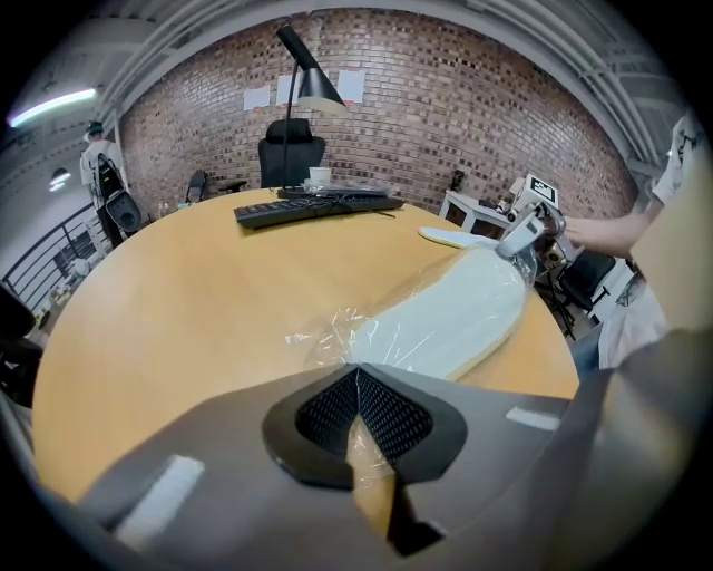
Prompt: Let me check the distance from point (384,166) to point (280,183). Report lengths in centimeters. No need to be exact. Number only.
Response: 91

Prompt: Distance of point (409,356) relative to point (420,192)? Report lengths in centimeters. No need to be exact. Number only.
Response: 167

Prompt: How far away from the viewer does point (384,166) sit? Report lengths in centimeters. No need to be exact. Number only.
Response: 131

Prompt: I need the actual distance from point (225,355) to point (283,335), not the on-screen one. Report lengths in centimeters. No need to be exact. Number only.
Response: 5

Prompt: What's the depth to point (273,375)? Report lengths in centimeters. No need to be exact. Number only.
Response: 11

